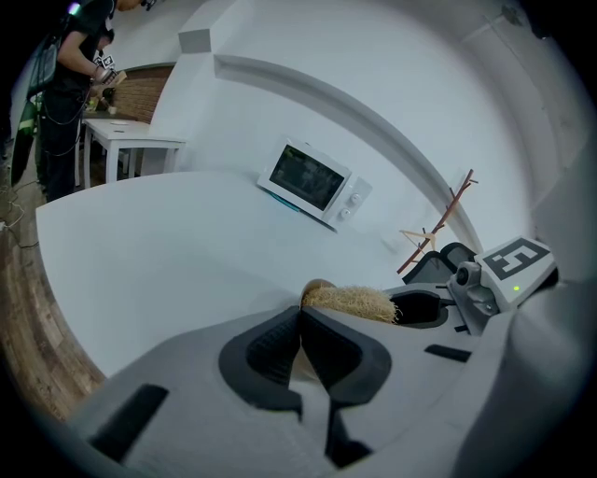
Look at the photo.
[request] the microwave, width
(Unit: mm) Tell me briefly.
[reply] Roughly 236 millimetres.
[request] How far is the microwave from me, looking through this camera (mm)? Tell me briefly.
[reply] The camera is 533 millimetres from the microwave.
